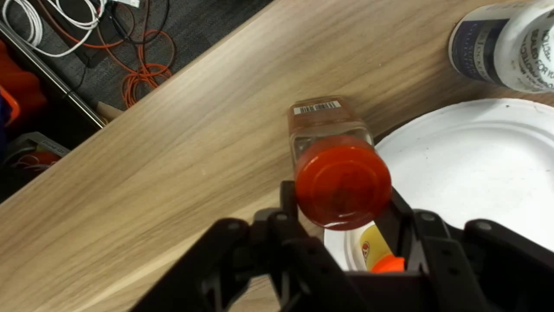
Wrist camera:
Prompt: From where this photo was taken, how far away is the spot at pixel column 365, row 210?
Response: 14.7 centimeters

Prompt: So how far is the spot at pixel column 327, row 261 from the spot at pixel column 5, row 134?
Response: 143.6 centimeters

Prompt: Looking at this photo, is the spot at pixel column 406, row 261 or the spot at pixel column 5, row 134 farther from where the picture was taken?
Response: the spot at pixel column 5, row 134

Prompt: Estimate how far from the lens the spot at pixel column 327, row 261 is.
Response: 9.3 centimeters

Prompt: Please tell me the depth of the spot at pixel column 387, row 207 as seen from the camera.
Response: 14.8 centimeters

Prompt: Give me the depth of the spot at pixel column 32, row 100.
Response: 117.2 centimeters

